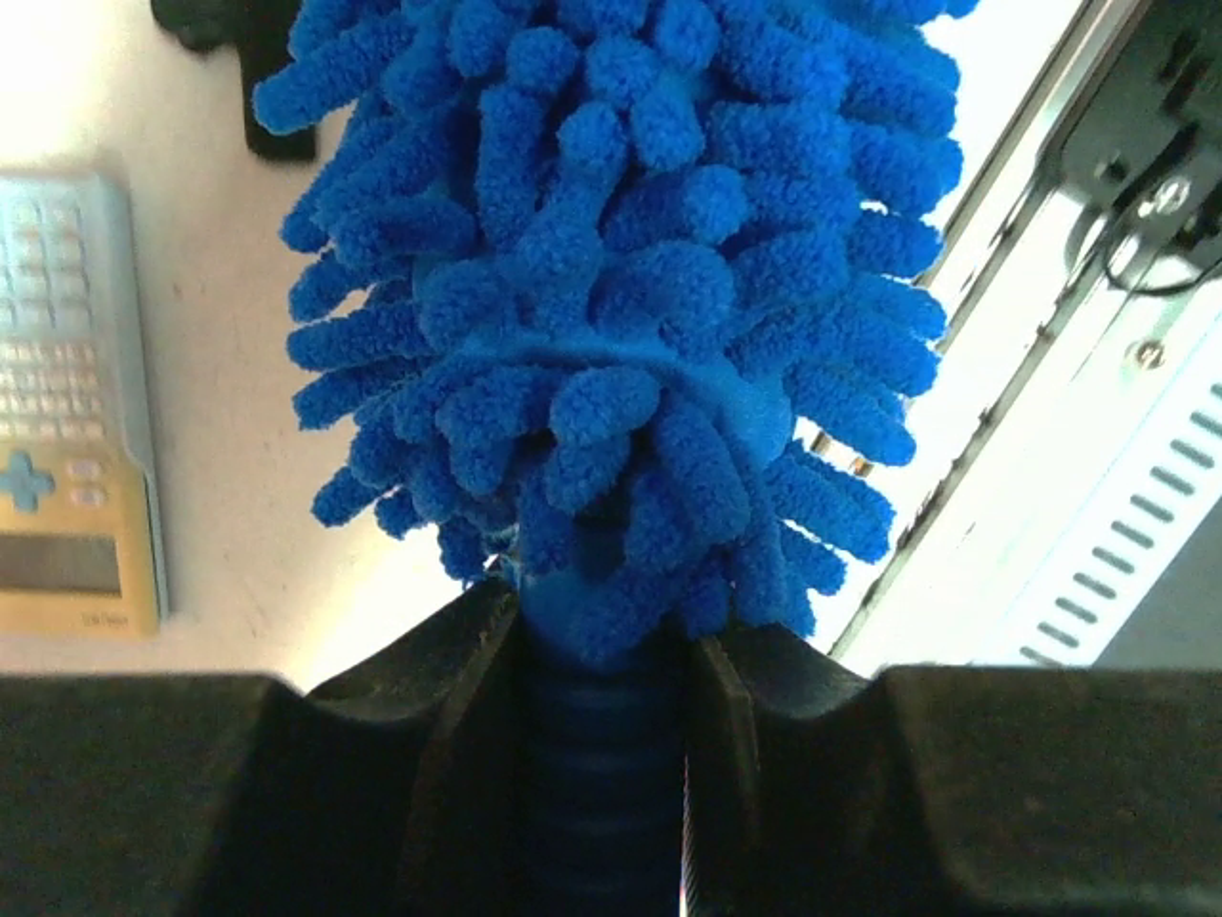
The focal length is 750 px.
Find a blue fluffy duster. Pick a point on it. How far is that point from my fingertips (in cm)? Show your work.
Where the fingertips would meet: at (602, 548), depth ~ 14.9 cm
Blue fluffy duster: at (631, 230), depth ~ 9.3 cm
Forward = object depth - fingertip depth = 9.3 - 14.9 = -5.6 cm
Right of the fingertips ~ 0.4 cm
Down from the fingertips ~ -4.6 cm
Distance = sqrt(forward**2 + right**2 + down**2) = sqrt((-5.6)**2 + 0.4**2 + (-4.6)**2) = 7.3 cm
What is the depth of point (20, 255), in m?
0.243
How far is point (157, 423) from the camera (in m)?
0.270
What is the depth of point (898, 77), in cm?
9.6
